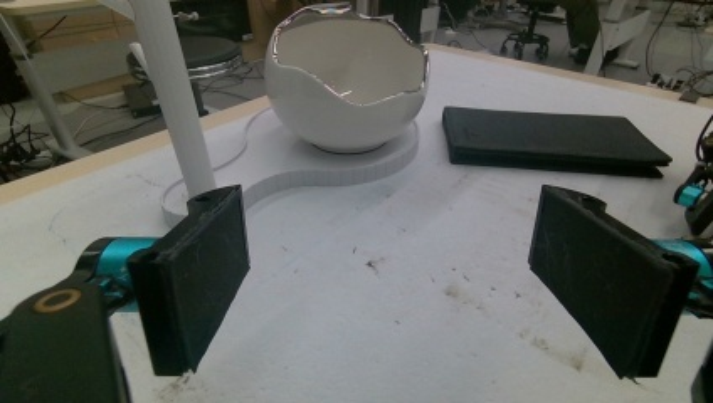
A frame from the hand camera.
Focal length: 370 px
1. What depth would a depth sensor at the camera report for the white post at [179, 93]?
approx. 215 mm
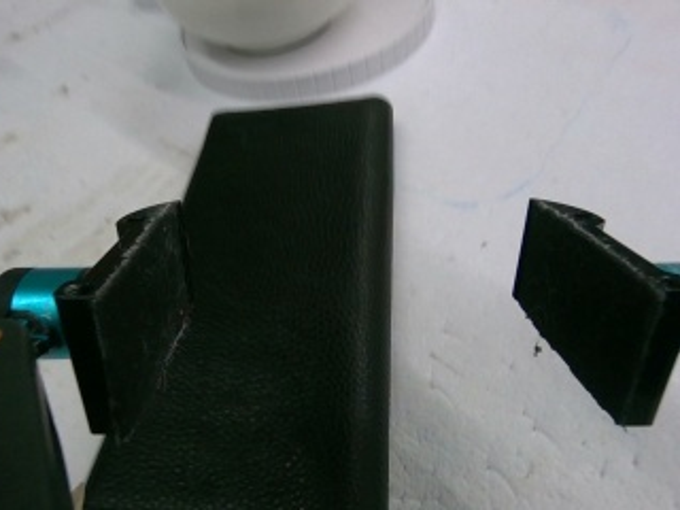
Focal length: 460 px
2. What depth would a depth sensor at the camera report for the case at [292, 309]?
approx. 160 mm
